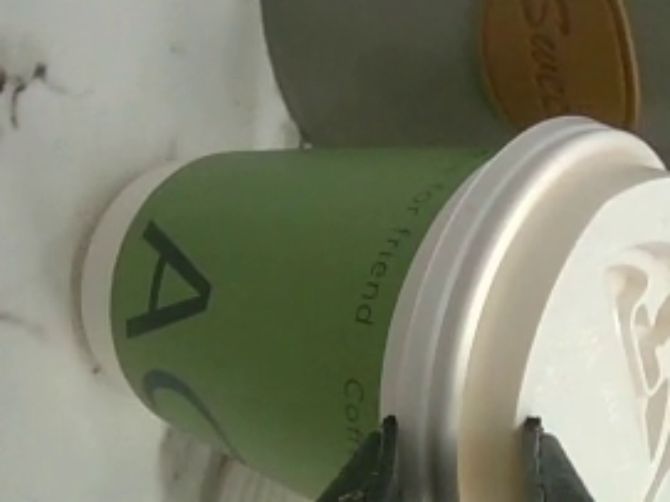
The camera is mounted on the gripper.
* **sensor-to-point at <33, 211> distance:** 0.222 m.
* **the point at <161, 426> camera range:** 0.252 m.
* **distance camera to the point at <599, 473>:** 0.163 m.
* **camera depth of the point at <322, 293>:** 0.164 m.
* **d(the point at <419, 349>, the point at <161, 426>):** 0.126 m.
